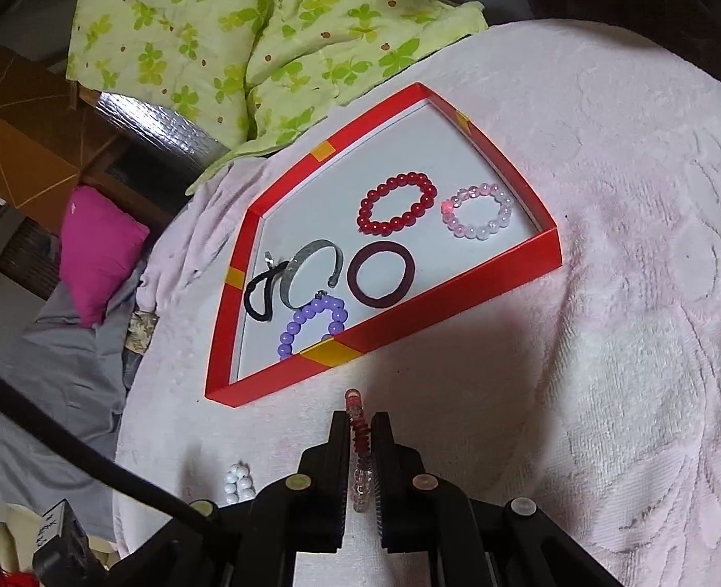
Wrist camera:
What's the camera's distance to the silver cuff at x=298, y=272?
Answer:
The silver cuff at x=298, y=272 appears at a camera distance of 27.3 cm.
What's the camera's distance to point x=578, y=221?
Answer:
Point x=578, y=221 appears at a camera distance of 14.7 cm.
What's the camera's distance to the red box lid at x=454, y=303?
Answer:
The red box lid at x=454, y=303 appears at a camera distance of 15.5 cm.
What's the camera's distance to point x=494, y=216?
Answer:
Point x=494, y=216 appears at a camera distance of 17.9 cm.
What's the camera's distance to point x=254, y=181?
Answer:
Point x=254, y=181 appears at a camera distance of 56.8 cm.
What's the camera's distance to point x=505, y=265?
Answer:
Point x=505, y=265 appears at a camera distance of 13.6 cm.
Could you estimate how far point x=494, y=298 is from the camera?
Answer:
The image puts point x=494, y=298 at a depth of 15.6 cm.
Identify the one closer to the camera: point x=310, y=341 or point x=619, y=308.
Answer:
Between point x=310, y=341 and point x=619, y=308, the one closer to the camera is point x=619, y=308.
